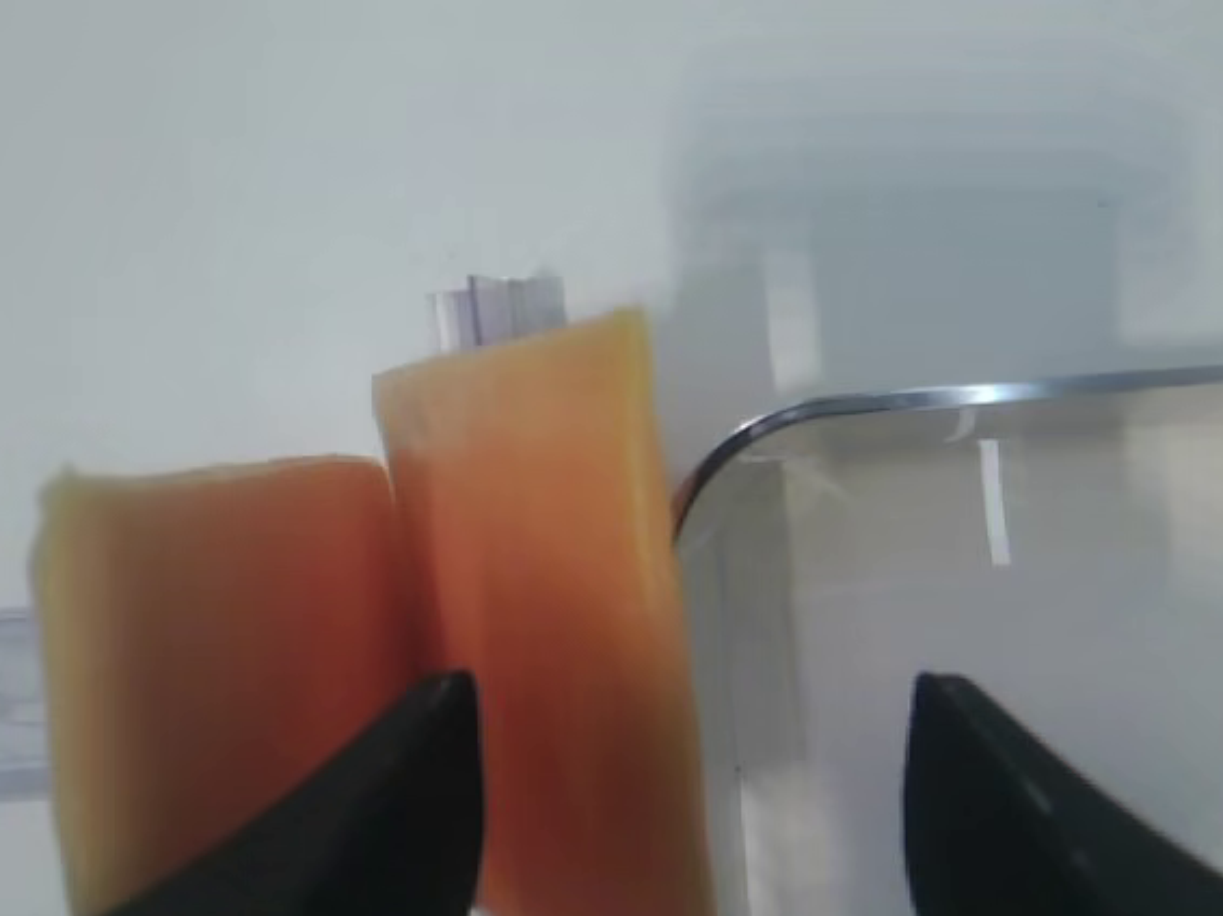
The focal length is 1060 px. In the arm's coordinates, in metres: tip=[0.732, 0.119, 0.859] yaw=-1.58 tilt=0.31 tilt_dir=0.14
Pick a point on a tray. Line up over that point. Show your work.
Tray: at (1137, 551)
Where the gripper would land: (694, 715)
Error right in the picture: about 0.076 m
Error up in the picture: about 0.009 m
Picture right, in the arm's axes = (cos(yaw), sin(yaw)) = (cos(-1.58), sin(-1.58)) = (-0.009, -1.000)
Picture up, in the arm's axes = (-sin(yaw), cos(yaw)) = (1.000, -0.009)
Move = error right * picture right + error up * picture up = 0.076 * (-0.009, -1.000) + 0.009 * (1.000, -0.009) = (0.008, -0.076) m
New position = tip + move = (0.732, 0.119) + (0.008, -0.076) = (0.740, 0.043) m
Length of the move = sqrt(0.008^2 + (-0.076)^2) = 0.076 m
Lined up before moving (within 0.02 m)? 0.076 >= 0.02, so no
